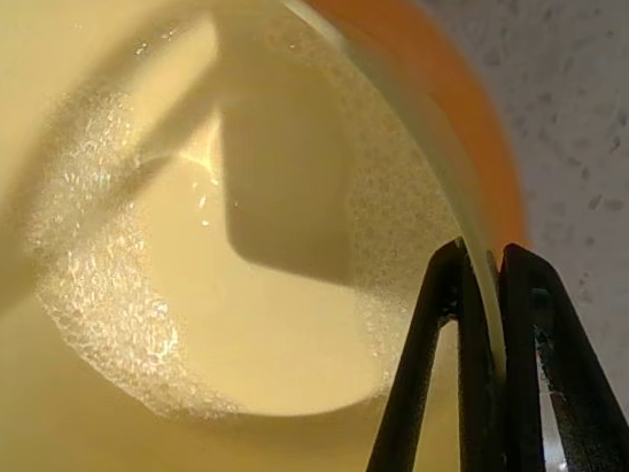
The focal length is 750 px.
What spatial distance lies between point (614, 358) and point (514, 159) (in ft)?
0.208

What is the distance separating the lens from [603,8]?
0.570 feet

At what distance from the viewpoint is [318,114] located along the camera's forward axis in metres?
0.176

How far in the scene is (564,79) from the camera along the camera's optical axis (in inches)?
7.08

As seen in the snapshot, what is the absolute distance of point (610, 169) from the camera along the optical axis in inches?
7.22

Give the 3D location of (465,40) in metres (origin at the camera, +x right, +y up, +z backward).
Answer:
(0.037, 0.047, -0.180)

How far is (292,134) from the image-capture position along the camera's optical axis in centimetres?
18.1

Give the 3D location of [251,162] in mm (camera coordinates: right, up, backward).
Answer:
(-14, 17, -184)

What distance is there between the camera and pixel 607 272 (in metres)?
0.190

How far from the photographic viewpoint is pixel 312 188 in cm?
18.3

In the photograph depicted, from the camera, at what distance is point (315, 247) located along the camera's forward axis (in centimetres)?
18.4

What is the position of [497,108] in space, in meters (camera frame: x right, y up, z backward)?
(0.046, 0.032, -0.184)

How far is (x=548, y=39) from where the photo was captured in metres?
0.178

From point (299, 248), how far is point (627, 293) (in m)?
0.088
